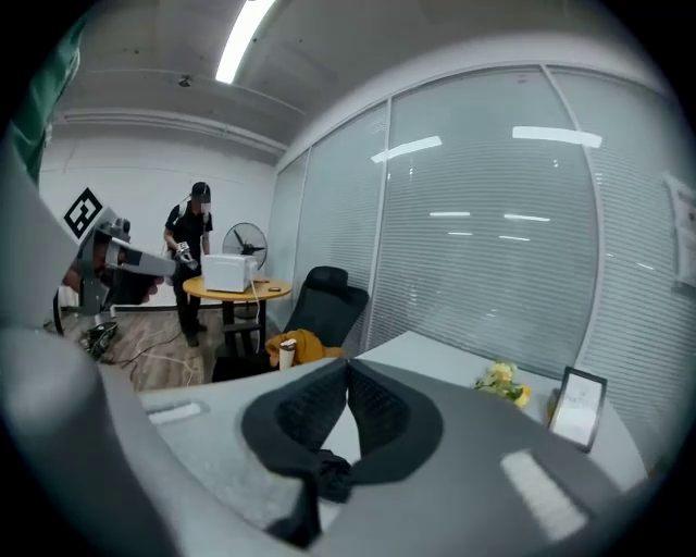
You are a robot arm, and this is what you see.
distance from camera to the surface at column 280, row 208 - 2196mm
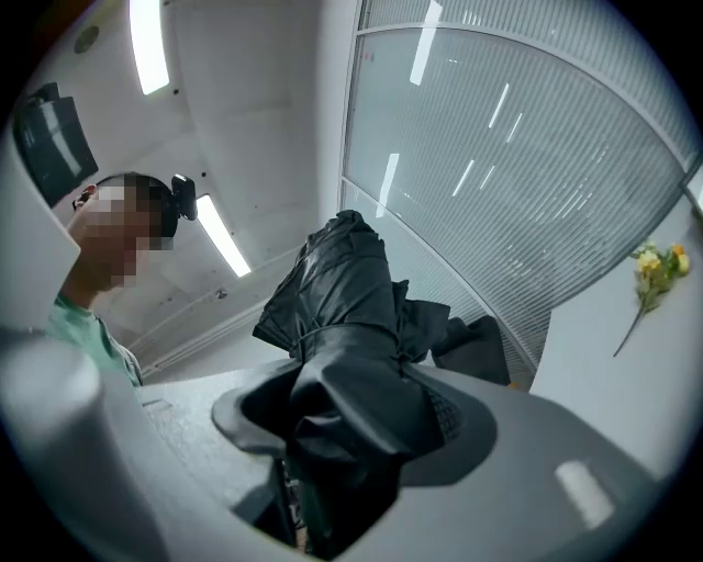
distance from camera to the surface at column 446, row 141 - 567mm
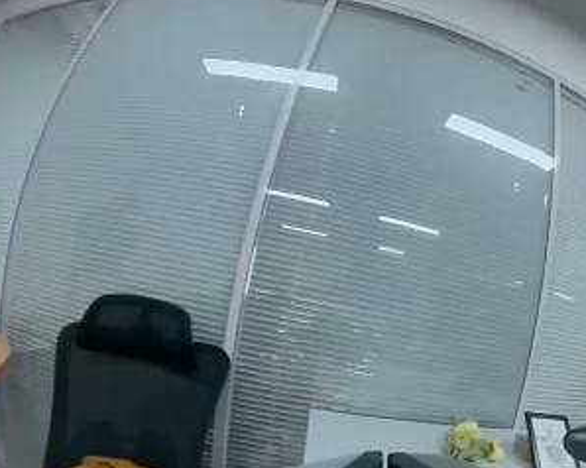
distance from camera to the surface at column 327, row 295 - 951mm
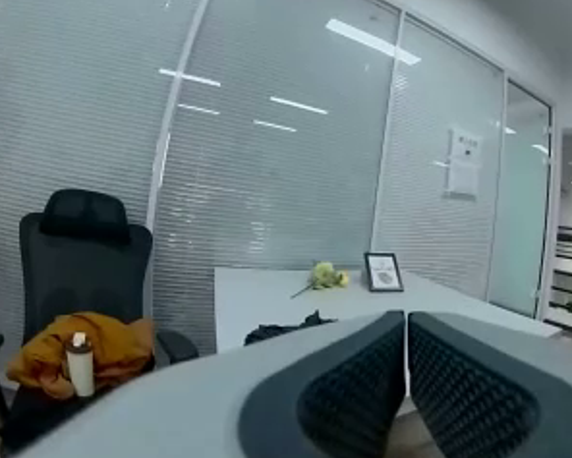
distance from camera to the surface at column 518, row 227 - 1963mm
